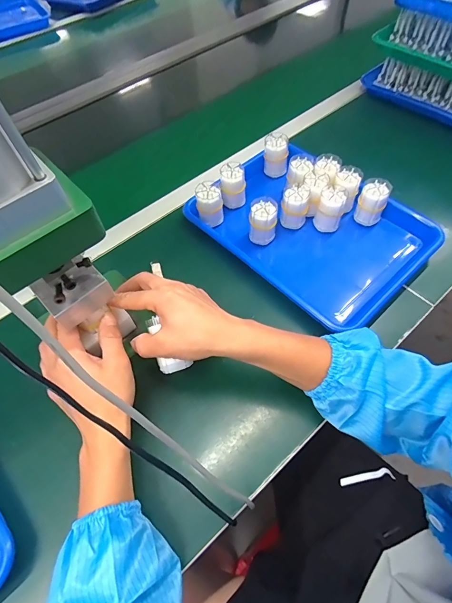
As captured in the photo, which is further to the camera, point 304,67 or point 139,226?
point 304,67

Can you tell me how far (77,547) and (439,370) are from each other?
0.354 m

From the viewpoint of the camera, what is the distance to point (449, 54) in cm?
63.3

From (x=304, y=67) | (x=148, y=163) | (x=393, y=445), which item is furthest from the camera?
(x=148, y=163)

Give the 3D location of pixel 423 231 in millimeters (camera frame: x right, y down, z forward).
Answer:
(294, -104, 518)

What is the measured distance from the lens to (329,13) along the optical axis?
2030 mm

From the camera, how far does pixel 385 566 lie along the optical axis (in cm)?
42.3

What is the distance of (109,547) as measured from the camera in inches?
10.70

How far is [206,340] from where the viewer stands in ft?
1.116

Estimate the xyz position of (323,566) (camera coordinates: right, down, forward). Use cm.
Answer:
(12.5, 33.9, 44.5)

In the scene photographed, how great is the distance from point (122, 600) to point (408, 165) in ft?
3.021

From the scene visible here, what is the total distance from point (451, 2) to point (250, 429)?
2.431 ft

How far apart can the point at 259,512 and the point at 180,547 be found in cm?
75.1

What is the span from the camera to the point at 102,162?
211.6cm

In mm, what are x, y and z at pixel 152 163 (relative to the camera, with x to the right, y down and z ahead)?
(-439, -828, 2087)

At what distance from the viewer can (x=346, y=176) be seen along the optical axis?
519mm

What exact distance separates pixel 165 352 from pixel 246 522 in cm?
84.6

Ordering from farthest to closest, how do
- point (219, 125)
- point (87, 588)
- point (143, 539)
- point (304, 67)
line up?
point (219, 125), point (304, 67), point (143, 539), point (87, 588)

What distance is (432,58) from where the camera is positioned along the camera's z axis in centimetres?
64.4

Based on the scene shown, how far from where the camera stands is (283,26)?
7.207 ft

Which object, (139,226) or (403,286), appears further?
(139,226)

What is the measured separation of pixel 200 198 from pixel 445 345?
115.5 cm

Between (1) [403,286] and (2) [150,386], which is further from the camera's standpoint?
(1) [403,286]
